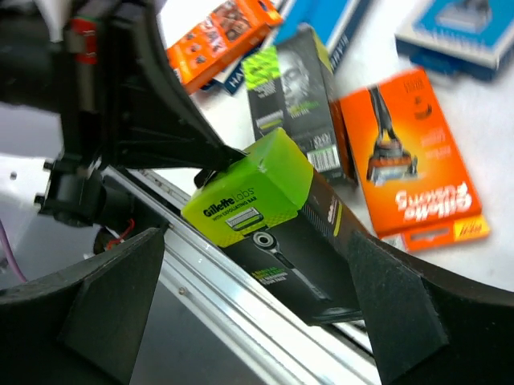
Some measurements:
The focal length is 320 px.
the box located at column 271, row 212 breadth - 9.8 cm
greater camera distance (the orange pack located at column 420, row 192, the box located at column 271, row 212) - The orange pack
